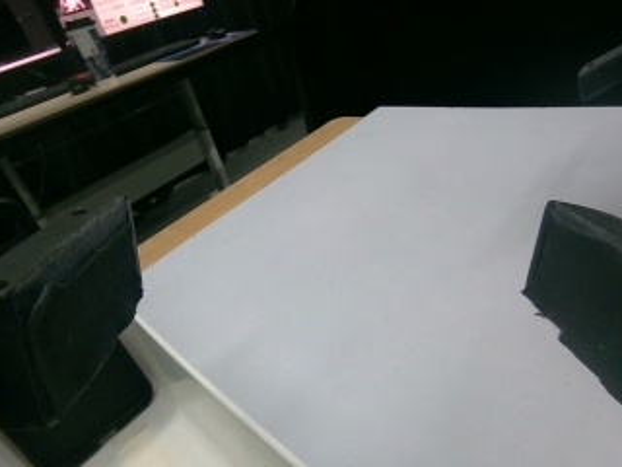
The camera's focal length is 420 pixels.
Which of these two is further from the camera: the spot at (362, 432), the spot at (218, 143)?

Measured from the camera, the farther of the spot at (362, 432) and the spot at (218, 143) is the spot at (218, 143).

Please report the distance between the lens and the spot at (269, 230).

The range from the camera to the spot at (269, 230) is 0.47 metres.

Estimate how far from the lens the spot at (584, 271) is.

From where the picture was taken, the spot at (584, 271) is about 0.08 metres away.

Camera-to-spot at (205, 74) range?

The estimated depth of the spot at (205, 74) from the camera is 2.27 metres.

